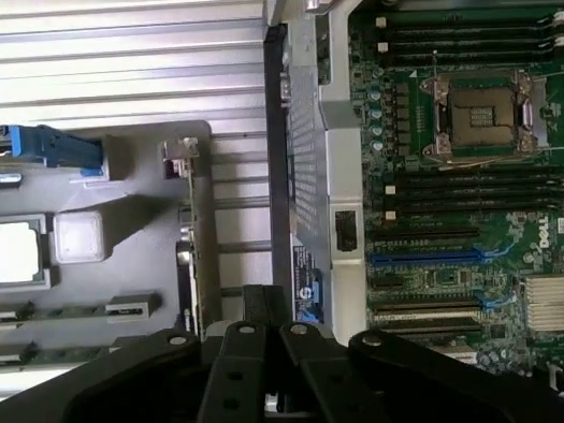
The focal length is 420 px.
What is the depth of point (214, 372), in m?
0.09
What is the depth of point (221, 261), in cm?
37.8
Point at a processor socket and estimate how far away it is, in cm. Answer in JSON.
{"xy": [483, 114], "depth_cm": 35.3}
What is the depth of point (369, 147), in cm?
35.5
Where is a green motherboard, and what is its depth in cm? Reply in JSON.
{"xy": [464, 95], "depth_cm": 35.3}
